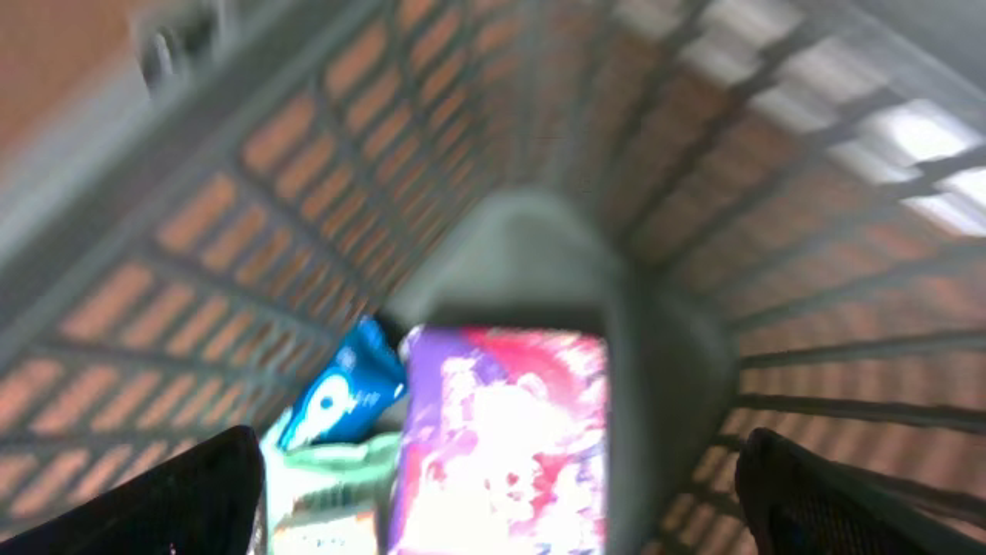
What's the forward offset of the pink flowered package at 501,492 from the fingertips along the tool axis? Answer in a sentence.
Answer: The forward offset of the pink flowered package at 501,492 from the gripper's fingertips along the tool axis is 5.0 in.
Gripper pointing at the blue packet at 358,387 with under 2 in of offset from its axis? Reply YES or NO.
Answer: NO
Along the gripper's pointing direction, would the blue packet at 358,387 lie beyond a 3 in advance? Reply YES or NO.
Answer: YES
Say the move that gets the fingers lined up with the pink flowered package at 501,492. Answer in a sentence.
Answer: Getting the TCP in line with the pink flowered package at 501,492 takes 0.1 in to the right and 6.2 in down.
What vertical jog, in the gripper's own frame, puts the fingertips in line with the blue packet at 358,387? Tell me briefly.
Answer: The gripper should go 4.8 in down.
